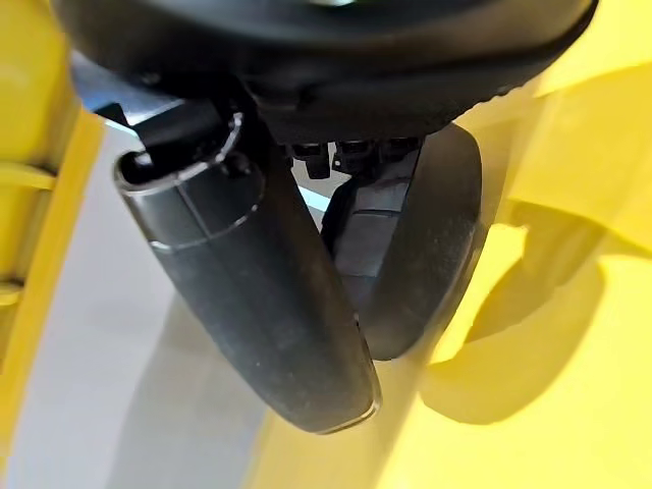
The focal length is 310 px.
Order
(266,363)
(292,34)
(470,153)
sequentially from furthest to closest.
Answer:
1. (470,153)
2. (266,363)
3. (292,34)

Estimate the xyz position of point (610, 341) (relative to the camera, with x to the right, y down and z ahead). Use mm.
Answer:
(102, 31, 109)

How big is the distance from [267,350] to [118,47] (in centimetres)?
6.0

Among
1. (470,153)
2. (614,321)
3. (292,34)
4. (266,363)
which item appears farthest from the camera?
(470,153)

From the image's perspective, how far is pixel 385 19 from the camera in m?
0.04

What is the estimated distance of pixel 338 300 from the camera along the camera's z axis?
0.07 m

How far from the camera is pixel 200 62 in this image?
0.152 feet

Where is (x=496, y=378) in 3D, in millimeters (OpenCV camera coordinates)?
(79, 57, 141)

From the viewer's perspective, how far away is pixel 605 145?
13.1cm

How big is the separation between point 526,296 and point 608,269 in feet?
0.10

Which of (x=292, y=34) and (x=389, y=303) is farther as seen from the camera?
(x=389, y=303)

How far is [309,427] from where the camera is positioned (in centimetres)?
8.9

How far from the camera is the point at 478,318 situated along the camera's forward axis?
0.521ft

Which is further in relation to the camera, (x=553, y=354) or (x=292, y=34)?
(x=553, y=354)

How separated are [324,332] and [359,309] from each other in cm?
6.7

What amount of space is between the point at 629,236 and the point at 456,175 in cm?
6.8

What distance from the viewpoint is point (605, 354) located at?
11.0 centimetres

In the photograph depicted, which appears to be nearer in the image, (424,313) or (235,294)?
(235,294)

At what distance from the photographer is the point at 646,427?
9.4cm

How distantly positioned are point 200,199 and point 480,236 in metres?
0.16

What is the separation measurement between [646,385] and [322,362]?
108mm

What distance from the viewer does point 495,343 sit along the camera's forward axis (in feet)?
0.48

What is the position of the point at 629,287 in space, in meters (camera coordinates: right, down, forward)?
(0.109, 0.012, 0.109)
